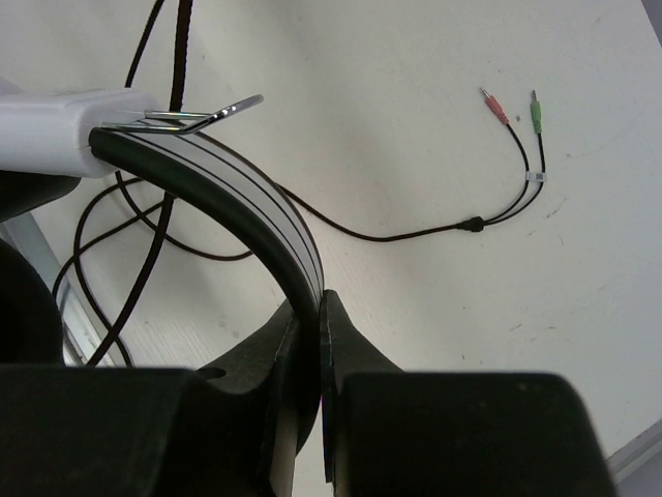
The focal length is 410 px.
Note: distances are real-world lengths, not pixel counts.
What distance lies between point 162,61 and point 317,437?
0.388 m

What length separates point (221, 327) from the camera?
0.382 meters

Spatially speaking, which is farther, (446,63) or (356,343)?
(446,63)

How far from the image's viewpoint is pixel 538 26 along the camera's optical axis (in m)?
0.453

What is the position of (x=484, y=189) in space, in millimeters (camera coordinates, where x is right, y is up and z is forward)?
(165, 70, 435)

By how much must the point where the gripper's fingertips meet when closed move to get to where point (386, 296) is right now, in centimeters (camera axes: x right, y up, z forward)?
(6.2, -2.6, 26.2)

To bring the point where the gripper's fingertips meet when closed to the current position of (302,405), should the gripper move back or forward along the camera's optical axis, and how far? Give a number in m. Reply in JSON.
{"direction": "back", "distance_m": 0.042}

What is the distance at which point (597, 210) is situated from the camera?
1.510 feet

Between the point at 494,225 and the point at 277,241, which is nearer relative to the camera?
the point at 277,241

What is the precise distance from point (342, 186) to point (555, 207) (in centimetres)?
24.5

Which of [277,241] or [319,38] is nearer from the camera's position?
[277,241]

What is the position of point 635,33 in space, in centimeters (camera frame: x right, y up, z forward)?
(36.1, 26.2, 47.6)

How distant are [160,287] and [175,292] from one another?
14 millimetres

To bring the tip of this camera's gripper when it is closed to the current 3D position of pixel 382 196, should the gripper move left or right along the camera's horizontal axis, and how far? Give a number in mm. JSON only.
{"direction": "right", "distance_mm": 58}

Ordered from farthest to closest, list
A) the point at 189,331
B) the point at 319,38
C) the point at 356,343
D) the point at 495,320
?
the point at 495,320
the point at 319,38
the point at 189,331
the point at 356,343

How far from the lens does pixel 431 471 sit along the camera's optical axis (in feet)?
0.097

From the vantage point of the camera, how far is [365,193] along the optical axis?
0.411 metres

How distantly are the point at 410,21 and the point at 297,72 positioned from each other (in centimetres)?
13.7

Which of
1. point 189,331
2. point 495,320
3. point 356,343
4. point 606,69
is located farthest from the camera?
point 606,69

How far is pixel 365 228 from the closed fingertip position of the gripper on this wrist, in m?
0.267

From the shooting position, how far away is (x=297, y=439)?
10.8 centimetres

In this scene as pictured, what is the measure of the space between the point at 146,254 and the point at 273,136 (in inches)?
6.45

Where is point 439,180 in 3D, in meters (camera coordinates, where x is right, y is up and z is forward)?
(0.113, 0.078, 0.426)

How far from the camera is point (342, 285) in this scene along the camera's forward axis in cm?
40.4

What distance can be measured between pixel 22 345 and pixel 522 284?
1.428ft

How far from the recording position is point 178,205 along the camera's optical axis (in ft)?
1.239

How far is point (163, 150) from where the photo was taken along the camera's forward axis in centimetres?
9.3
